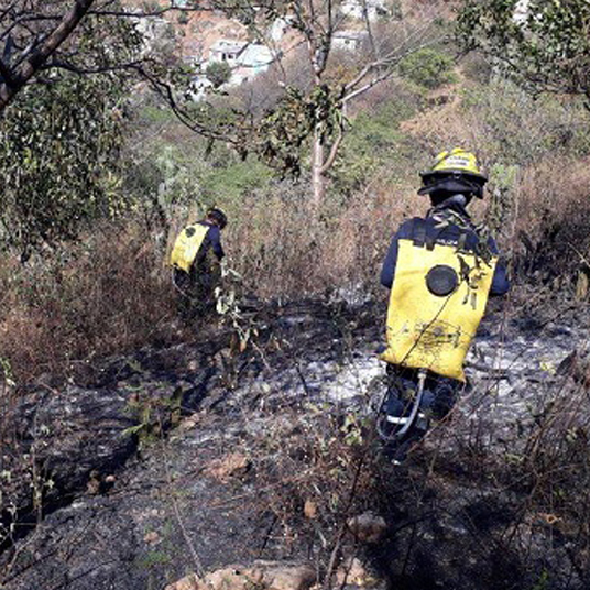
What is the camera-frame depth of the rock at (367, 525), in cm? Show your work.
Edge pixels: (347, 526), (387, 526)
Physical span across the view ≈ 17.0 cm
Span in pixels = 387 - 347 = 40 px
Focal length ≈ 700 px
Distance from the camera = focal length * physical span / span in pixels = 700 * 17.0 / 40 = 297.5 cm
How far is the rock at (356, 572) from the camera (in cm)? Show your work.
Edge pixels: (335, 582), (382, 582)
Physical span across the view ≈ 18.1 cm
Span in pixels = 382 - 335 = 47 px
Distance from the camera = focal length * physical span / span in pixels = 700 * 18.1 / 47 = 269.6 cm
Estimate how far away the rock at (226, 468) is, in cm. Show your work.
Edge pixels: (208, 476), (249, 458)
Physical span across the view ≈ 23.0 cm
Span in pixels = sqrt((249 - 208)^2 + (476 - 458)^2) = 45 px
Distance from the camera = focal length * physical span / span in pixels = 700 * 23.0 / 45 = 357.8 cm
